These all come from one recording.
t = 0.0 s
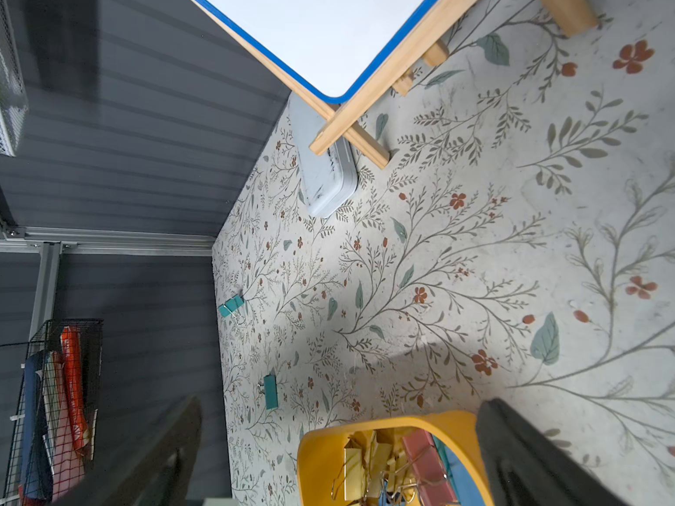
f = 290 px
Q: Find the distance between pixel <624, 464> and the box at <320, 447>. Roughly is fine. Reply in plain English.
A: Around 27 cm.
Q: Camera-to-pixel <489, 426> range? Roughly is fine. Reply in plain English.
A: The depth is 9 cm.
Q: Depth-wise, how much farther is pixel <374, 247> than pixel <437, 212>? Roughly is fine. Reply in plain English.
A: It's 7 cm farther away.
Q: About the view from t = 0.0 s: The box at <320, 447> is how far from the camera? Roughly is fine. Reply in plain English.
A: 34 cm, roughly.
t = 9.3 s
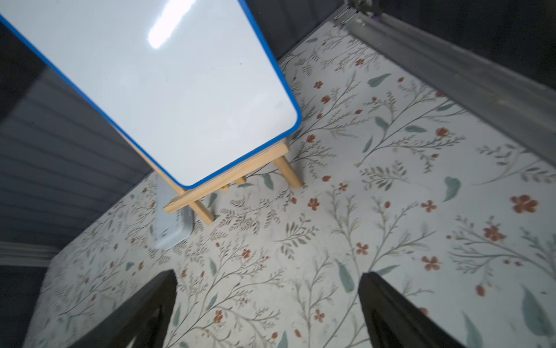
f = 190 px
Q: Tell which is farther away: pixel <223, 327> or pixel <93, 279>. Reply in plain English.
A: Pixel <93, 279> is the more distant one.
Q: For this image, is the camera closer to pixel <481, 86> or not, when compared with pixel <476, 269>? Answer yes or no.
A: No
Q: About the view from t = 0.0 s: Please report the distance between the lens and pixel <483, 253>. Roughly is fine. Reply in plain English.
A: Approximately 24 cm.
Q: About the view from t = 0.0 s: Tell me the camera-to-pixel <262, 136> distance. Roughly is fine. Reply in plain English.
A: It's about 62 cm away.
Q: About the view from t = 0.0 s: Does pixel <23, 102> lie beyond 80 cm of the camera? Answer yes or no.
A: No
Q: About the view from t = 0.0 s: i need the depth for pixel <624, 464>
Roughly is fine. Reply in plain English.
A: The depth is 17 cm.
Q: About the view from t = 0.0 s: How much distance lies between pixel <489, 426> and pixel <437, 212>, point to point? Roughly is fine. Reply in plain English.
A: Roughly 21 cm.
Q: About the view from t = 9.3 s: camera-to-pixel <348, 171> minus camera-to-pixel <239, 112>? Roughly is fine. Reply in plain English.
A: Roughly 6 cm.
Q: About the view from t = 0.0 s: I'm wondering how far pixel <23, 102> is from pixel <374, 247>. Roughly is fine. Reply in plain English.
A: Roughly 52 cm in a straight line.
